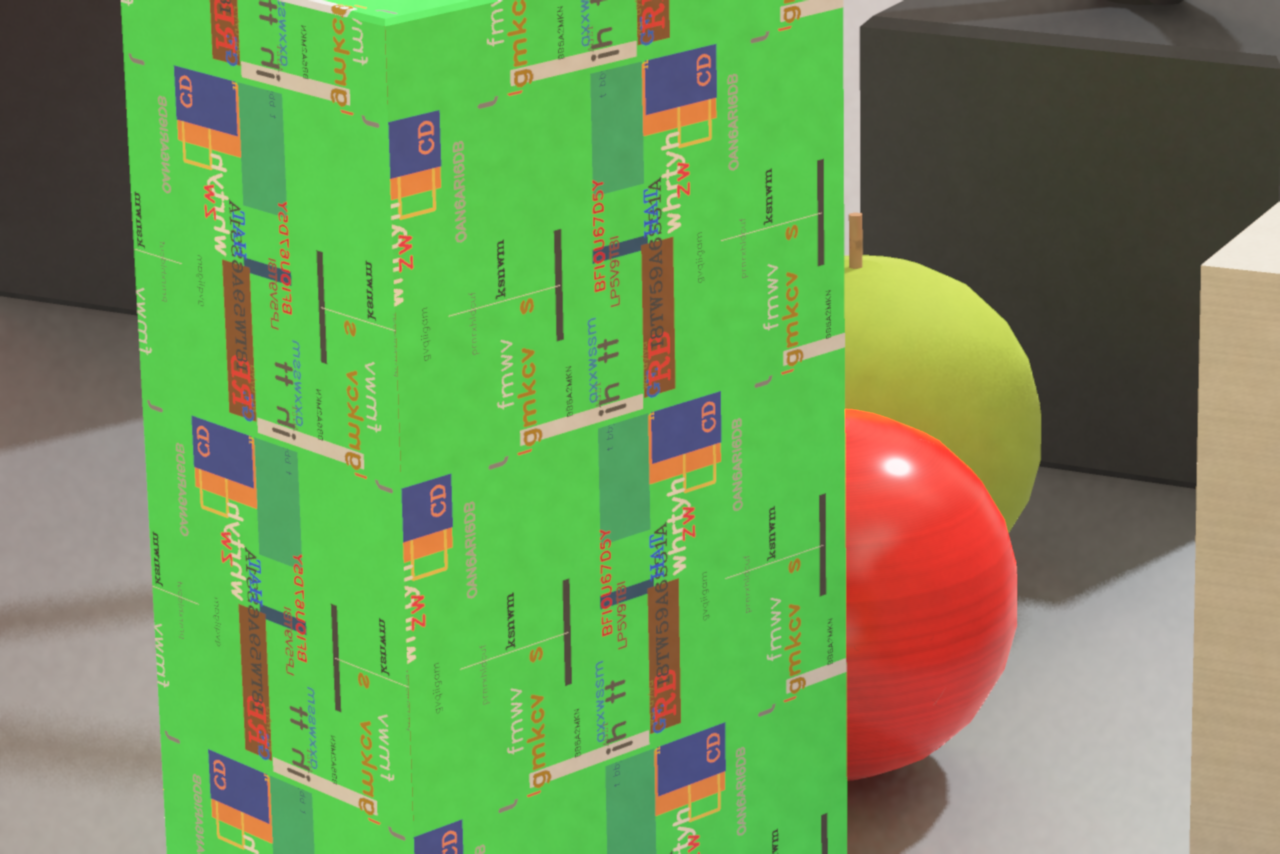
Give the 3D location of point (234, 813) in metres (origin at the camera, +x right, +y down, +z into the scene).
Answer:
(-0.061, 0.059, 0.709)

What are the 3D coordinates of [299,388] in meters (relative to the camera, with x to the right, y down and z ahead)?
(-0.049, -0.006, 0.672)

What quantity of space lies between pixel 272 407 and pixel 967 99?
295mm

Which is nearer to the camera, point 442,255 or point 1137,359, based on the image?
point 442,255

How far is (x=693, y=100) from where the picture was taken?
683mm

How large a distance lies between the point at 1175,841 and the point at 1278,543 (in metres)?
0.110

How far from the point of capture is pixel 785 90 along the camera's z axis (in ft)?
2.283

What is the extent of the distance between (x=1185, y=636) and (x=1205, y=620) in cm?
18.0

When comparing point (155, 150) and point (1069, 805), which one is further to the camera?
point (1069, 805)

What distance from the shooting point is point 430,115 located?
648 millimetres

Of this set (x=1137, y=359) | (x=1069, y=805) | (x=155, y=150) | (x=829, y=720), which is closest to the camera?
(x=155, y=150)

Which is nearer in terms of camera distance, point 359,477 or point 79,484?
point 359,477

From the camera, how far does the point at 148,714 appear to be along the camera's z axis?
837 millimetres

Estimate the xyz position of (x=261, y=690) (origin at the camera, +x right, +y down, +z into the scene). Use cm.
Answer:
(-5.6, 3.9, 69.6)

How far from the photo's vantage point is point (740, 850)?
0.726 m

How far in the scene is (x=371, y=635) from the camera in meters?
0.673

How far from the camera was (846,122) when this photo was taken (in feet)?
4.032

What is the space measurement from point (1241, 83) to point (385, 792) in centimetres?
30.4

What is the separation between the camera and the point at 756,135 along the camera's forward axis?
0.694 metres

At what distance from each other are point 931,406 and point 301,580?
197 mm

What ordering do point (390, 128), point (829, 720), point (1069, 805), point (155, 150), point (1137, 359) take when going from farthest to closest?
1. point (1137, 359)
2. point (1069, 805)
3. point (829, 720)
4. point (155, 150)
5. point (390, 128)

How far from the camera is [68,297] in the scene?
1.078 meters

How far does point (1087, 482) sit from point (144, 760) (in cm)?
22.6
